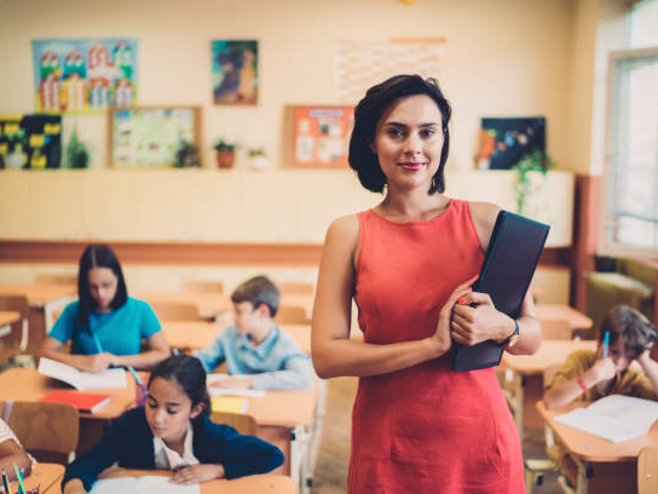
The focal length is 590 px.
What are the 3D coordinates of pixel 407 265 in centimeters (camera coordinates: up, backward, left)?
(-3, -104, -14)

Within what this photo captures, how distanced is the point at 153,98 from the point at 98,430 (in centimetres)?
450

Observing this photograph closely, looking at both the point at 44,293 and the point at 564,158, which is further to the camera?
the point at 564,158

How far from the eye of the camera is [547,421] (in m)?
2.45

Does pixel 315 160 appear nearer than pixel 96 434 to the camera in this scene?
No

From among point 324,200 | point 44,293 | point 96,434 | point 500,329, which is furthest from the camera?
point 324,200

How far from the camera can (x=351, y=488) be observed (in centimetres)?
111

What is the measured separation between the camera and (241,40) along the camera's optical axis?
617cm

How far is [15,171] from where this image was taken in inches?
241

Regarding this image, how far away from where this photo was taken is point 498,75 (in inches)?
241

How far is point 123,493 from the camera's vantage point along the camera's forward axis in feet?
5.80

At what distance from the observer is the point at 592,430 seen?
2307 millimetres

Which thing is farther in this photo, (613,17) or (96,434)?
(613,17)

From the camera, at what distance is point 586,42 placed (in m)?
5.66

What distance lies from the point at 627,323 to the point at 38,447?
248cm

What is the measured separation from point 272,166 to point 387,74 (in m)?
1.55

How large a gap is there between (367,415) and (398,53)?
18.3 ft

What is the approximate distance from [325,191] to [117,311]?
10.6ft

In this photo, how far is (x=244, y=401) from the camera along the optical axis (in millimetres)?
2566

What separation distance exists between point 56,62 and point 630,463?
646 centimetres

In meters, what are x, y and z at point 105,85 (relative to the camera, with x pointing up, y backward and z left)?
(1.75, -6.33, 2.42)

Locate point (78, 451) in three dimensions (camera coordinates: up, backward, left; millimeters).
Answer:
(-953, -2731, 1173)

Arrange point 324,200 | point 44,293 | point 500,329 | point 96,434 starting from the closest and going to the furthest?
1. point 500,329
2. point 96,434
3. point 44,293
4. point 324,200
